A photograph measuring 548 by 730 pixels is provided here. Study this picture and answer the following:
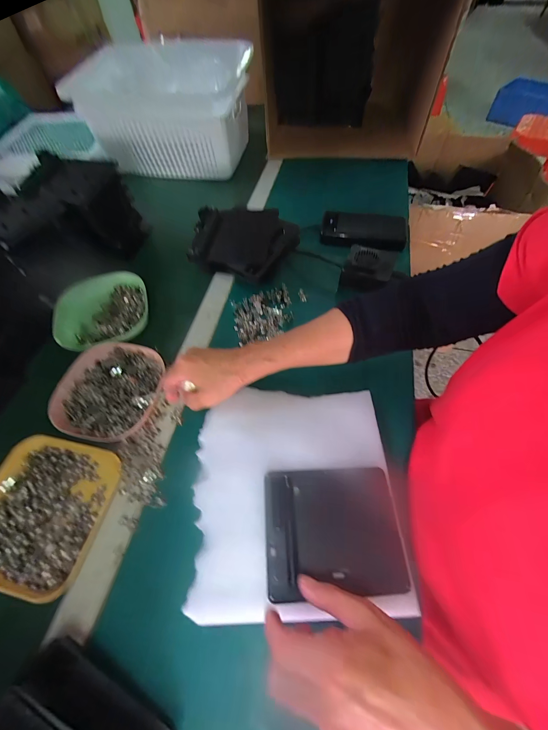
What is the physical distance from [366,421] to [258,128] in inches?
38.83

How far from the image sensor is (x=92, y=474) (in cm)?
33.9

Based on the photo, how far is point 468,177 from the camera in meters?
1.074

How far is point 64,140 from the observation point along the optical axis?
72.5cm

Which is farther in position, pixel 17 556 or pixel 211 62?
pixel 211 62

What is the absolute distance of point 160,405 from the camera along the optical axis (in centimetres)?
37.1

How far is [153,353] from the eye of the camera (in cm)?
40.2

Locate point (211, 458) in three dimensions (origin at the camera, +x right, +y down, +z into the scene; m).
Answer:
(-0.075, 0.112, 0.332)

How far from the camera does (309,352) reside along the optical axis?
325mm

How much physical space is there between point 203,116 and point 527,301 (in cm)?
68.9

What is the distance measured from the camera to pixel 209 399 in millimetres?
323

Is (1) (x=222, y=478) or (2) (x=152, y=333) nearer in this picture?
(1) (x=222, y=478)

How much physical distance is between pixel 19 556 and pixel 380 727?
0.358 m

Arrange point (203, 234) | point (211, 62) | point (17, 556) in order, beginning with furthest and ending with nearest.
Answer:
1. point (211, 62)
2. point (203, 234)
3. point (17, 556)

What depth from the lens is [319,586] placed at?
232 mm

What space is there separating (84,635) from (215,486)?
0.169 m

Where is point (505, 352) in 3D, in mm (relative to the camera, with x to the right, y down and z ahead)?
(185, -10, 220)

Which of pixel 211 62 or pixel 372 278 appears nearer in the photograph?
pixel 372 278

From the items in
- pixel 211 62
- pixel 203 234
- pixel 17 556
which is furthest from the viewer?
pixel 211 62

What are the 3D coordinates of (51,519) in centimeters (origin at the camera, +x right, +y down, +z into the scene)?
(-25.3, 17.6, 31.3)

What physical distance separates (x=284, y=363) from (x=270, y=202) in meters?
0.699

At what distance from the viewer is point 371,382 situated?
383mm

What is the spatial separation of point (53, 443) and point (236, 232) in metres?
0.391
